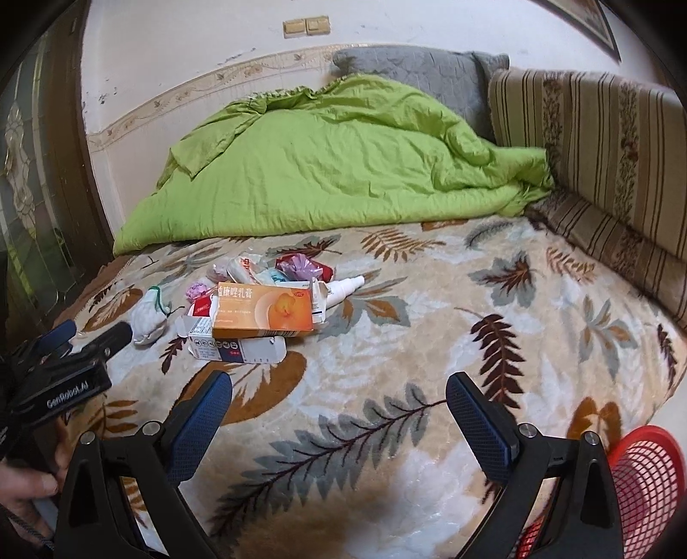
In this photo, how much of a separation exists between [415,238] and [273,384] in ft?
1.272

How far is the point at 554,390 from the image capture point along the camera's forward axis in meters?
0.182

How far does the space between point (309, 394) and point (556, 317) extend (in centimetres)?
32.3

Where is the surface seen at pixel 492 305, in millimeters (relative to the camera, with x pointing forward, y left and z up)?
(305, -202, -11)

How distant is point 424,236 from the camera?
0.492m

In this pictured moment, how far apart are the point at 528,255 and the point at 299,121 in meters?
0.696

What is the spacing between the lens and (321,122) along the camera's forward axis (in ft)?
2.242

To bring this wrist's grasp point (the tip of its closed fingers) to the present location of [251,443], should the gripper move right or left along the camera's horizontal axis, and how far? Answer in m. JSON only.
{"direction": "left", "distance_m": 0.075}

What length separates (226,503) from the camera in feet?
0.478

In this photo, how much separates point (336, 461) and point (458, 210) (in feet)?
1.870

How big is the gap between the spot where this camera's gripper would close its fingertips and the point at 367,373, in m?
0.125

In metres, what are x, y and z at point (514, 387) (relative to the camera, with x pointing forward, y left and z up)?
(0.200, -0.166, -0.086)

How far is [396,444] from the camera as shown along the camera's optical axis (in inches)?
7.13

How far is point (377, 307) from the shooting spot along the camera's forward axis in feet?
1.099

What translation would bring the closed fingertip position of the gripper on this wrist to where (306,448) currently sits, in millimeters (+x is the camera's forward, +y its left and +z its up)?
(56, 27, -85)

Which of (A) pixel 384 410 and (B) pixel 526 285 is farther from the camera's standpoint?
(B) pixel 526 285

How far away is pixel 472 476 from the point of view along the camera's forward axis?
0.148 metres

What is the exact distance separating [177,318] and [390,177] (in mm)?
567

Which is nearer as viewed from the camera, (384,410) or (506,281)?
(384,410)

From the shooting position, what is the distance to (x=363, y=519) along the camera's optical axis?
13.8 cm

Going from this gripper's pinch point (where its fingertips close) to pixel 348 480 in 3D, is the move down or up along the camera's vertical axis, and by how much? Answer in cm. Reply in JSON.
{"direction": "down", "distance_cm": 10.0}

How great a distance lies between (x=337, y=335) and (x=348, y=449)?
0.459 feet

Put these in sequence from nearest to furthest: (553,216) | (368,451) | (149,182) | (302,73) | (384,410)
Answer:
(368,451) → (384,410) → (553,216) → (302,73) → (149,182)

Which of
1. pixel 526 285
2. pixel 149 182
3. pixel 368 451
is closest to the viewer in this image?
pixel 368 451

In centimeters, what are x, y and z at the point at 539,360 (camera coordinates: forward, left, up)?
(21.6, -21.3, -6.7)

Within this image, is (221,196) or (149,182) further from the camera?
(149,182)

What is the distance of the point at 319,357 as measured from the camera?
0.895 feet
